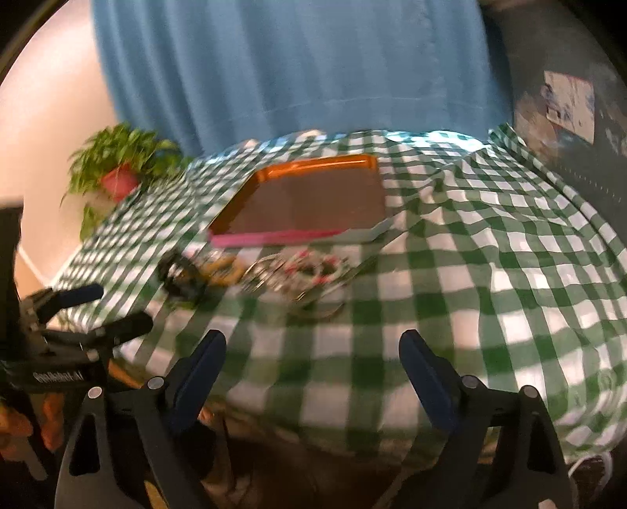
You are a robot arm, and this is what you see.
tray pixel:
(306, 204)
